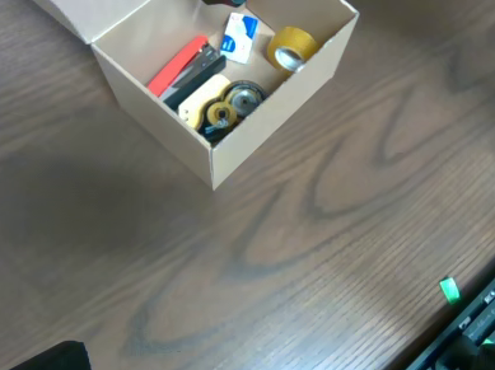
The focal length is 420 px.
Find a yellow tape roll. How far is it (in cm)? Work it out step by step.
Location: (289, 47)
Opposite edges: (273, 64), (305, 32)
Span in the image = sqrt((305 - 273)^2 + (64 - 32)^2) = 45 px
Physical span ≈ 4.7 cm
Distance = focal length * physical span / span in the image = 420 * 4.7 / 45 = 43.9 cm
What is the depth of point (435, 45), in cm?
49.4
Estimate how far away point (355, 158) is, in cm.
44.1
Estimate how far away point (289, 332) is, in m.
0.387
